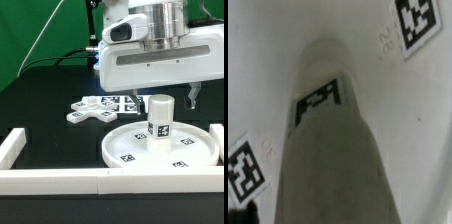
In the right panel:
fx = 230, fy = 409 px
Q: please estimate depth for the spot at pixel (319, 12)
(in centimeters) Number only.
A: 13.5
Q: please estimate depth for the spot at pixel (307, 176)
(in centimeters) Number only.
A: 6.7
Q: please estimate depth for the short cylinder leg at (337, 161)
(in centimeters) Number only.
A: 6.8
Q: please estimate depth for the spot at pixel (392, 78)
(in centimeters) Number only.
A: 14.8
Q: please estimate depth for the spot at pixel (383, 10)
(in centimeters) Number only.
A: 13.8
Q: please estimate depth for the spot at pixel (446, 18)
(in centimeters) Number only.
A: 14.1
